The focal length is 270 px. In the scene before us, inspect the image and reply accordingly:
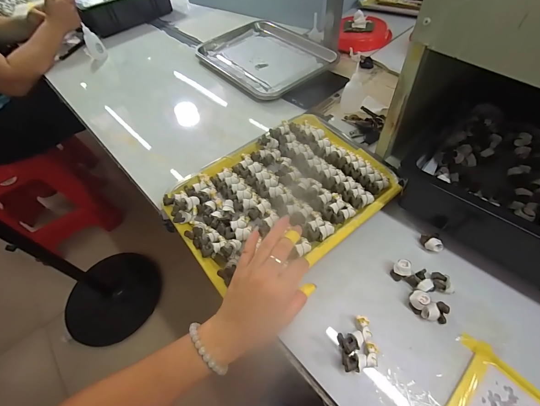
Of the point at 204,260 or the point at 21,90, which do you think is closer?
the point at 204,260

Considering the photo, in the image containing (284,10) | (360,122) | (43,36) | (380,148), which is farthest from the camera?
(284,10)

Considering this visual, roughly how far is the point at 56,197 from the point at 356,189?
1.92 m

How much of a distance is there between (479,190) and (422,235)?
119mm

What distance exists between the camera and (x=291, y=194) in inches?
17.63

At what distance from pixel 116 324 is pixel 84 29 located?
1133 millimetres

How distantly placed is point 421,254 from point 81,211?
151.2cm

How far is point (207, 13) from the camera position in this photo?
108.8cm

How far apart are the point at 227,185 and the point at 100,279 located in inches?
44.03

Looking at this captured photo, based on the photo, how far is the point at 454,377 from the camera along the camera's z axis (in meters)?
0.30

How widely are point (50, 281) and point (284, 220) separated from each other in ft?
5.06

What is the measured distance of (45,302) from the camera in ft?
4.32

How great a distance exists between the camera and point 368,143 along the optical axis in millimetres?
519

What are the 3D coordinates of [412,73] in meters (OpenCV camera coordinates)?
(0.190, -0.172, 0.353)

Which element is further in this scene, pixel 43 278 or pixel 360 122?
pixel 43 278

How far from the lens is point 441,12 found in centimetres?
28.9

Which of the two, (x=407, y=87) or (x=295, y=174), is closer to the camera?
(x=407, y=87)

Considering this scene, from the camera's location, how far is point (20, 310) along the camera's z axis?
1297 millimetres

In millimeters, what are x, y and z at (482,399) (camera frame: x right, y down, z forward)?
(235, 217, 285)

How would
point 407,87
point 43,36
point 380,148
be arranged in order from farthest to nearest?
point 43,36, point 380,148, point 407,87

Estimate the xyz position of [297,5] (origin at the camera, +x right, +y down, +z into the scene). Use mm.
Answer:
(113, -795, 1090)

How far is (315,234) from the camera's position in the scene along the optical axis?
0.40 metres

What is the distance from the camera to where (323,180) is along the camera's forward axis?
45.5cm
